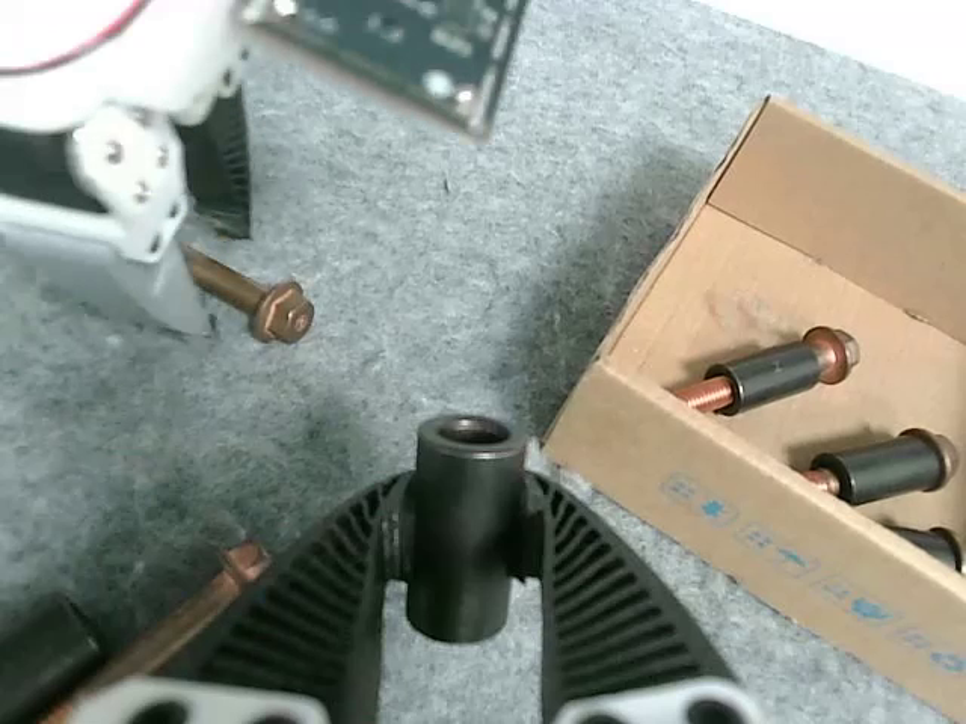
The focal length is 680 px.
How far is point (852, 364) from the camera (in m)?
0.229
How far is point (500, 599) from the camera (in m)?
0.118
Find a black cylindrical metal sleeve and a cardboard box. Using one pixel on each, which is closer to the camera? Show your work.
Black cylindrical metal sleeve: pixel (787, 370), depth ~ 21.9 cm
Cardboard box: pixel (809, 233), depth ~ 26.9 cm
Depths: 21.9 < 26.9
Closer to the camera: black cylindrical metal sleeve
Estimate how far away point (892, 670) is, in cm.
18.0
